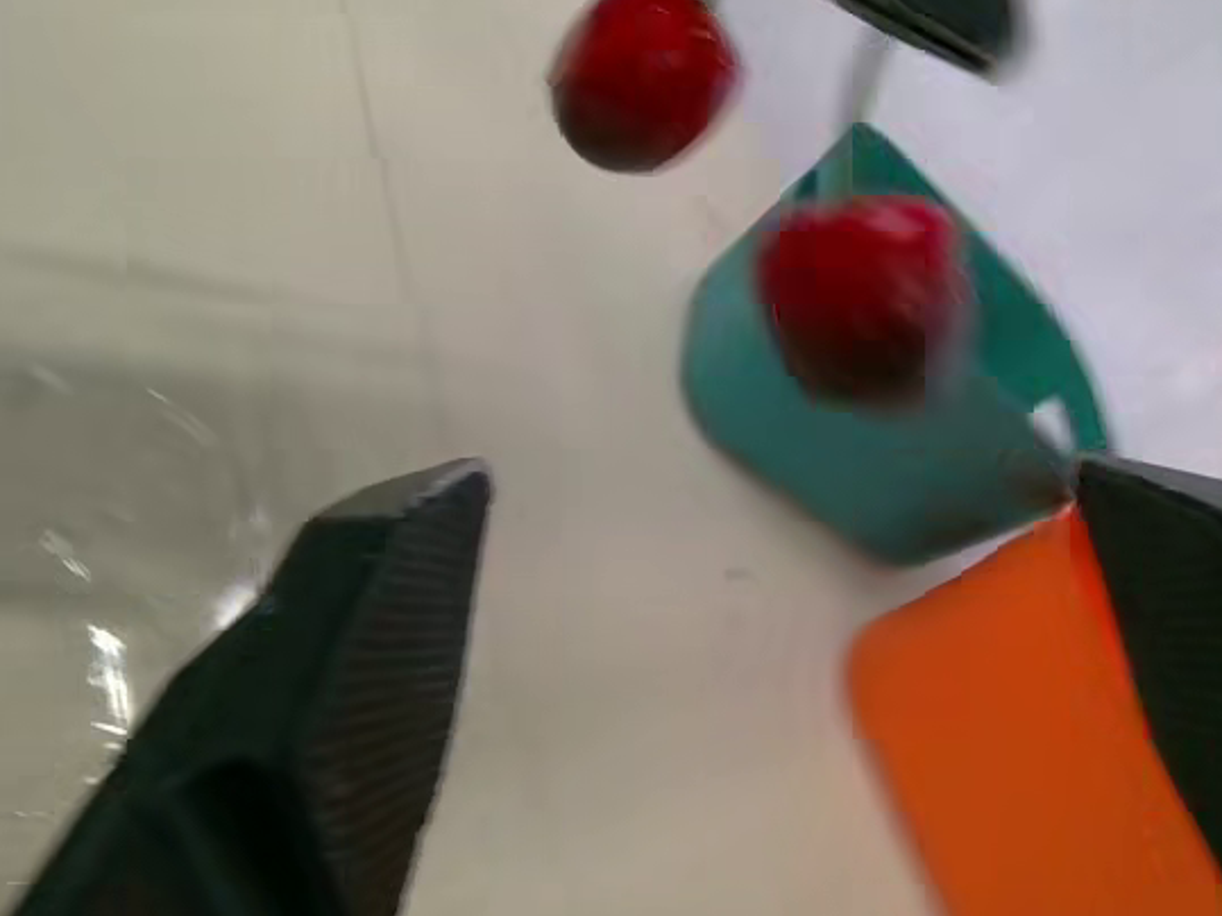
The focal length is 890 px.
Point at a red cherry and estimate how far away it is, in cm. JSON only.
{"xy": [645, 73], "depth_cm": 13.6}
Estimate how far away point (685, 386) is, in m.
0.516
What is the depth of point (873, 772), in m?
0.465
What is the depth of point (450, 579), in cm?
8.8
